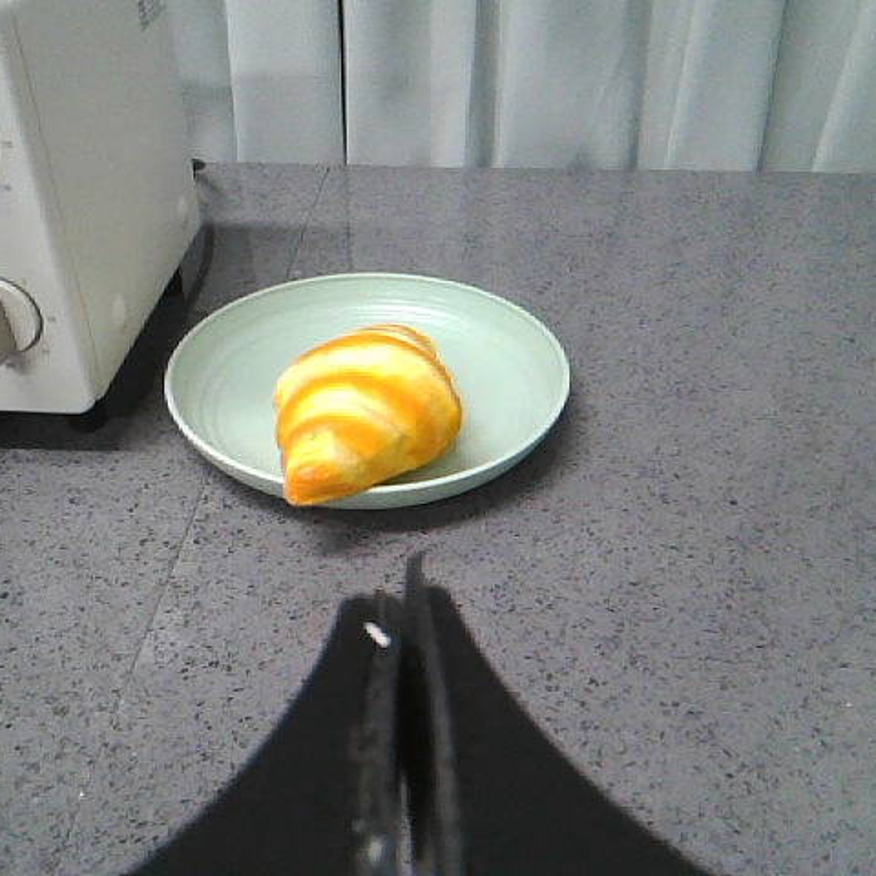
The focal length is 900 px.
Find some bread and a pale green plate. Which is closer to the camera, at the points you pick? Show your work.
Bread: at (364, 413), depth: about 35.7 cm
Pale green plate: at (506, 356), depth: about 47.4 cm
Comparison: 35.7 < 47.4
Closer to the camera: bread
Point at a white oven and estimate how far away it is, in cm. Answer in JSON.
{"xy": [42, 183], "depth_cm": 34.7}
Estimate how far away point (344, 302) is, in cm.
51.5
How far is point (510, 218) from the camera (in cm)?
65.2
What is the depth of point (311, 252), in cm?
60.9
